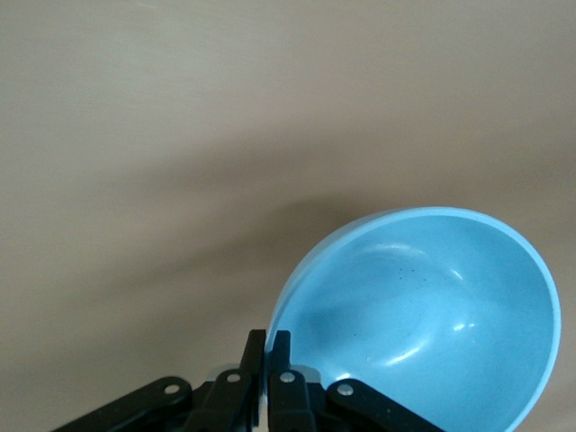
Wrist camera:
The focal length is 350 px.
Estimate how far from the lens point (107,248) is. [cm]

The range from the camera to point (107,248) is 27.9 cm.

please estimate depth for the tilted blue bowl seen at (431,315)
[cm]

From the lens, the tilted blue bowl seen at (431,315) is about 18.3 cm away.

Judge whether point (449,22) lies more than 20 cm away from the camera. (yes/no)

yes

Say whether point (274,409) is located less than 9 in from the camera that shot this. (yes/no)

yes

